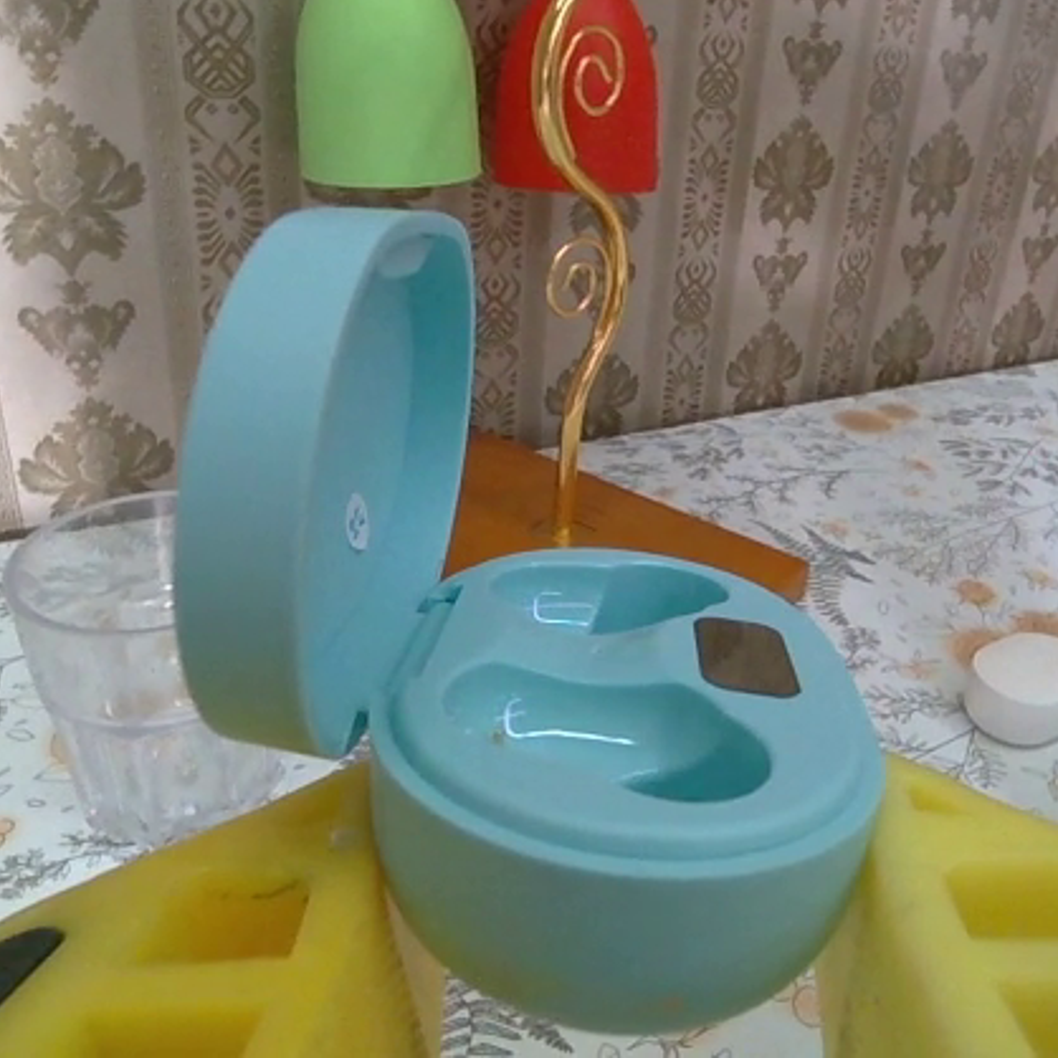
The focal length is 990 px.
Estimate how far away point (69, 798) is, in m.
0.33
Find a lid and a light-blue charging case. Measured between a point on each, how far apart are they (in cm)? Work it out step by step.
Lid: at (363, 274), depth ≈ 6.2 cm
Light-blue charging case: at (634, 697), depth ≈ 8.0 cm
Offset in the image plane ≈ 3.6 cm
Depth offset = 8.0 - 6.2 = 1.8 cm
Distance = √(offset in the image plane² + depth offset²) = √(3.6² + 1.8²) = 4.0 cm
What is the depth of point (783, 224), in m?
0.66
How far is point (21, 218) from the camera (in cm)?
42.7
